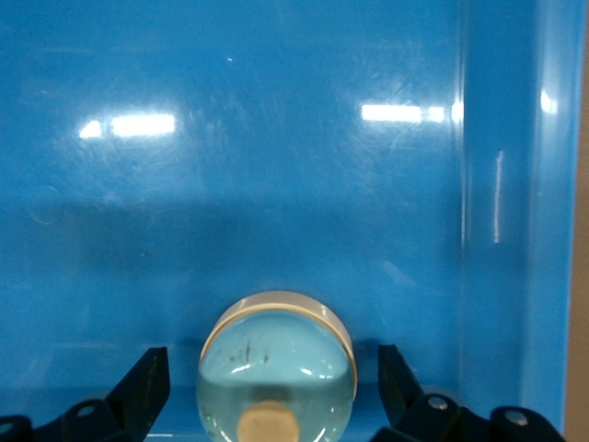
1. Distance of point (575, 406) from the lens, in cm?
15.3 cm
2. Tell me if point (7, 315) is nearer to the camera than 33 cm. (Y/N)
Y
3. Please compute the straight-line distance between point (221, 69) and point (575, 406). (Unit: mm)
205 mm
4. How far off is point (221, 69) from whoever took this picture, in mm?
138 mm
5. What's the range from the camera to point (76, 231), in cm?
15.0 cm
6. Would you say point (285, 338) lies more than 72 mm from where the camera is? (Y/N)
Y
